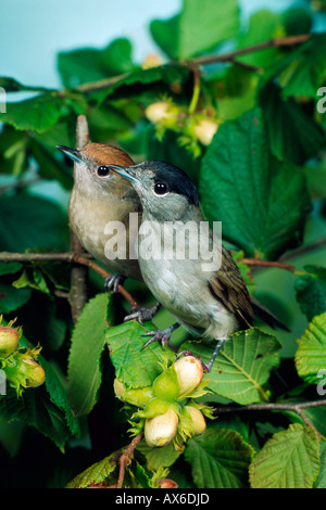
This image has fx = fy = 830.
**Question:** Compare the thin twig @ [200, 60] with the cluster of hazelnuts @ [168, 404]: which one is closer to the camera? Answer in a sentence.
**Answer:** The cluster of hazelnuts is closer to the camera.

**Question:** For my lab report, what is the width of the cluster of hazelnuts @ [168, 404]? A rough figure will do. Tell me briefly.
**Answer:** About 33 mm.

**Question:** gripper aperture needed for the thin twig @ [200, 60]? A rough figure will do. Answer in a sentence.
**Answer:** That'd be about 3 mm.

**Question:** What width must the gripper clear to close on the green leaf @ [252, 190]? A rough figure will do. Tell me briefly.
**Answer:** Just about 44 mm.

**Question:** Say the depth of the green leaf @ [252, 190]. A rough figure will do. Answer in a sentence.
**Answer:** I'd say 356 mm.

